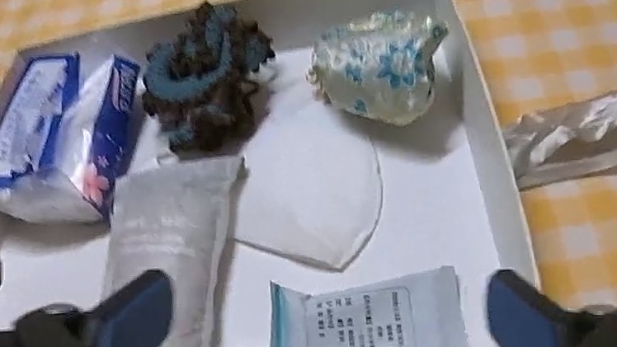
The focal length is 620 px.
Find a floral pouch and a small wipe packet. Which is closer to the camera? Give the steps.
Floral pouch: pixel (380, 75), depth ≈ 34.0 cm
Small wipe packet: pixel (364, 339), depth ≈ 27.6 cm
Compare the depths: 27.6 < 34.0
Closer to the camera: small wipe packet
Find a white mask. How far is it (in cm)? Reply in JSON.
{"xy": [314, 199], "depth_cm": 34.4}
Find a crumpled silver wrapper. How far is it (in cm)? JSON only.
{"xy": [595, 133], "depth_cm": 33.9}
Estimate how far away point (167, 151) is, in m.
0.383
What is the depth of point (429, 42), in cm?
33.4
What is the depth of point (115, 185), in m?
0.355
